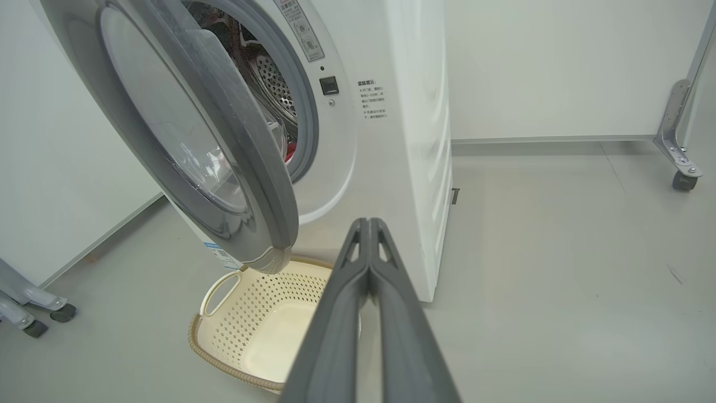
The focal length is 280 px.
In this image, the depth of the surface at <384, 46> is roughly 28 centimetres.
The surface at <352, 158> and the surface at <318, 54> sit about 13 centimetres from each other.
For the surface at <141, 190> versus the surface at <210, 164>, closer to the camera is the surface at <210, 164>.
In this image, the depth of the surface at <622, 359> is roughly 44 centimetres.
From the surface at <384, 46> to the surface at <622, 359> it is 60 centimetres.
